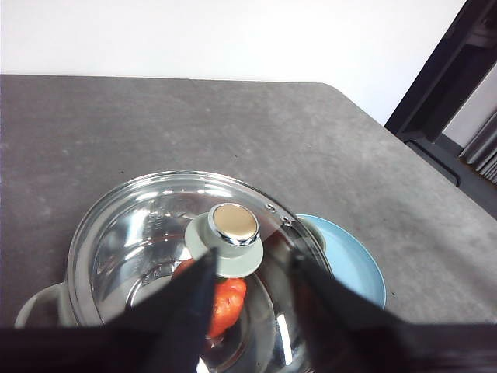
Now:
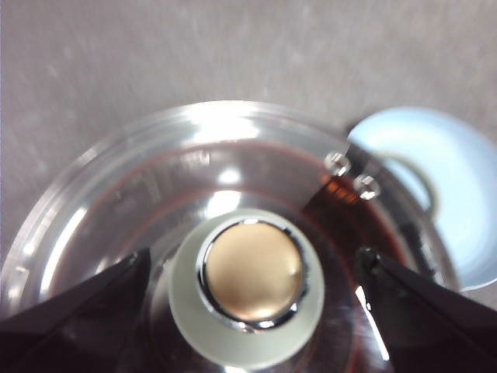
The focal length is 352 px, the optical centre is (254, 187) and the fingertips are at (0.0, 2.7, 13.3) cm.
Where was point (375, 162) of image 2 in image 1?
[291, 211]
